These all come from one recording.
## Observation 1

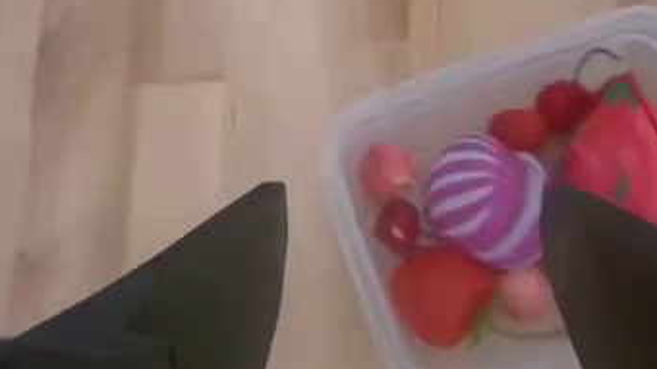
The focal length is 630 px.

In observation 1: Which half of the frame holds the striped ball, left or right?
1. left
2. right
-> 2.
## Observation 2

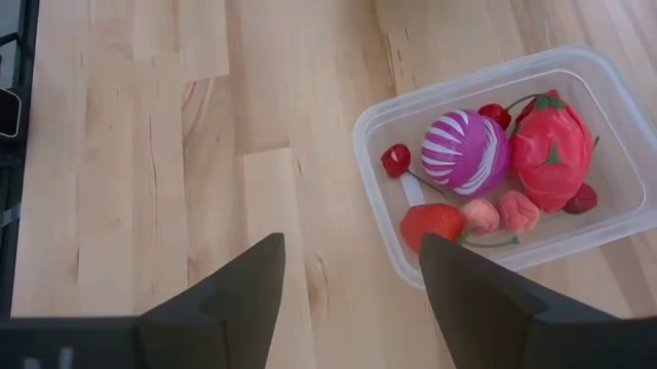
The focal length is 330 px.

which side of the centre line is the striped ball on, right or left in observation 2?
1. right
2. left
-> 1.
